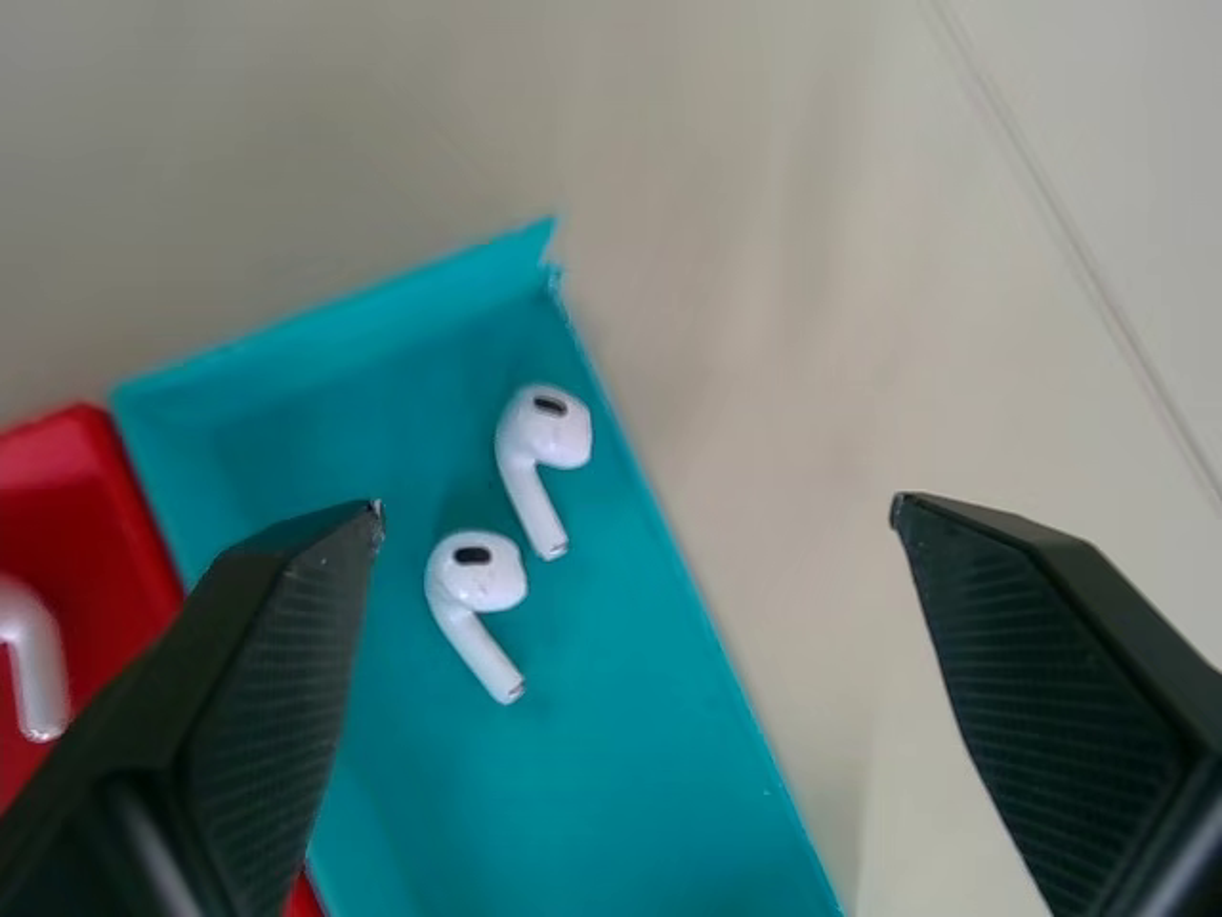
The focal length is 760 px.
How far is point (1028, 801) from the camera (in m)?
0.073
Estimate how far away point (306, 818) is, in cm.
7.6
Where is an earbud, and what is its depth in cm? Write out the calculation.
Pixel: (545, 421)
Endpoints: (522, 523), (557, 390)
Size in pixels = sqrt((557 - 522)**2 + (523 - 390)**2) = 138 px
Real size ~ 2.8 cm
Depth = focal length * real size / size in pixels = 760 * 2.8 / 138 = 15.4 cm
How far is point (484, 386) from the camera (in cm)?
16.0
